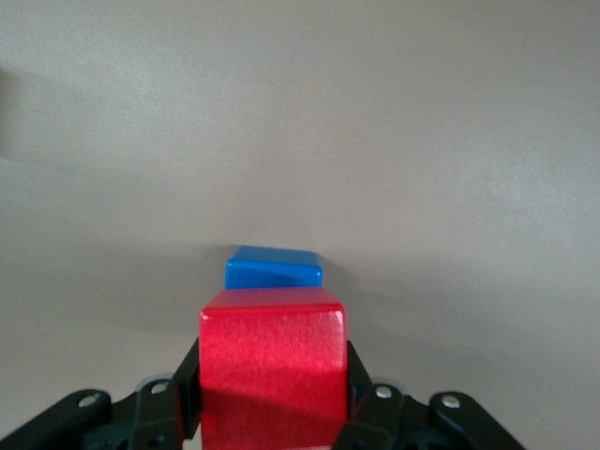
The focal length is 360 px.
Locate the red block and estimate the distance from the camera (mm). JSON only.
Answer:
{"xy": [273, 362], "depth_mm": 131}

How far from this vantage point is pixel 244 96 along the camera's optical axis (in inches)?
8.55

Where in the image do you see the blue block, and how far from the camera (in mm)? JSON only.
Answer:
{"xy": [273, 269], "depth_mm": 184}

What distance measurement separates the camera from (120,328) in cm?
22.8

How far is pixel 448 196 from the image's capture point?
0.23 m

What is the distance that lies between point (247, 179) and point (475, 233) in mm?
149

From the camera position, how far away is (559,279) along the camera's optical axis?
0.776ft

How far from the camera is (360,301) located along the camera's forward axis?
23.2cm

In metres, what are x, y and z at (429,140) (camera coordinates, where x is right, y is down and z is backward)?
(0.079, -0.054, -0.224)

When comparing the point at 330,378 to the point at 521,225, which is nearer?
the point at 330,378

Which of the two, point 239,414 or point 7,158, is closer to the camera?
point 239,414

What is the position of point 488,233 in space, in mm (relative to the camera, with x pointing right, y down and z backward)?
(120, 5, -232)

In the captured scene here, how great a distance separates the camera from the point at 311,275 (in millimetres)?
185

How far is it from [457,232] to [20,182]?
10.69 inches

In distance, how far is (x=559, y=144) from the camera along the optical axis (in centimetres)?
22.8

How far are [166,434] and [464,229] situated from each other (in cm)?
20.3

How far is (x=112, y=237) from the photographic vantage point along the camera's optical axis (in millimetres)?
222

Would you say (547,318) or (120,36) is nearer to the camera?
(120,36)

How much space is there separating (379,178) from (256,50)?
4.21 inches
